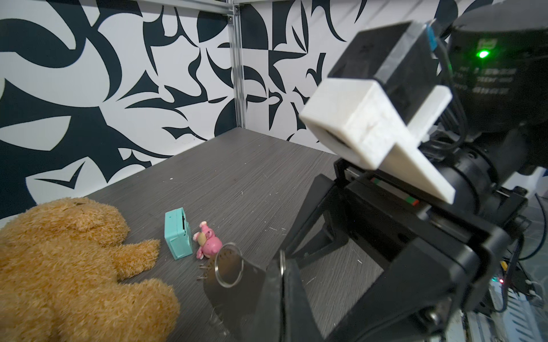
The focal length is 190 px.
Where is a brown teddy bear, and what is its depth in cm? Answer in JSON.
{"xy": [65, 258], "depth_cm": 24.5}
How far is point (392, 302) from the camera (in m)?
0.090
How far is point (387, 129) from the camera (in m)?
0.070
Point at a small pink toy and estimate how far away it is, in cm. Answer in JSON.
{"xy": [210, 242], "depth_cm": 33.0}
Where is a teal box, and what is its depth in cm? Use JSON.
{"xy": [175, 228], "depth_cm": 32.0}
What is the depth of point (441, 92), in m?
0.078
